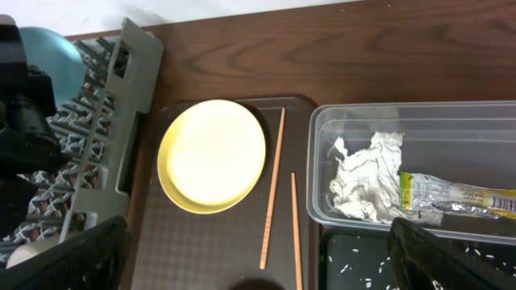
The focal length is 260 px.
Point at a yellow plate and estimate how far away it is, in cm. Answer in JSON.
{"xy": [212, 147], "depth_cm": 43.7}
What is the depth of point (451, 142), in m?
0.34
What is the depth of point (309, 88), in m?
0.42
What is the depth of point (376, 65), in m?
0.40
